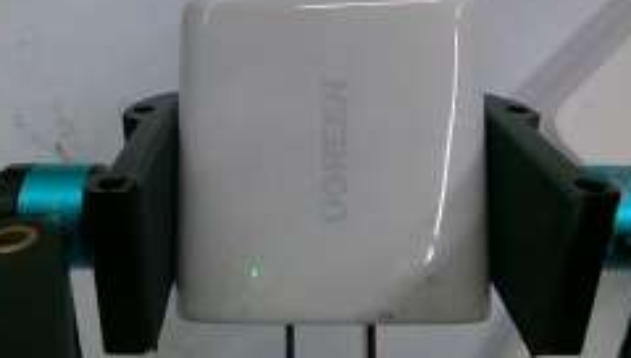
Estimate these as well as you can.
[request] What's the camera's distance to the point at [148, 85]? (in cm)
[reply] around 19.5 centimeters
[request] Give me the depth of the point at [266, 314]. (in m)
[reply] around 0.091 meters
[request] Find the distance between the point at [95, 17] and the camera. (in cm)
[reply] around 19.7 centimeters
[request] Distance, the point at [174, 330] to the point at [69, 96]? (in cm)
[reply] around 8.8 centimeters
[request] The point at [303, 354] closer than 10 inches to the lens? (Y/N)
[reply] Y
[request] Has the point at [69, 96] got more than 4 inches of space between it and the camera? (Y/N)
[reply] Y
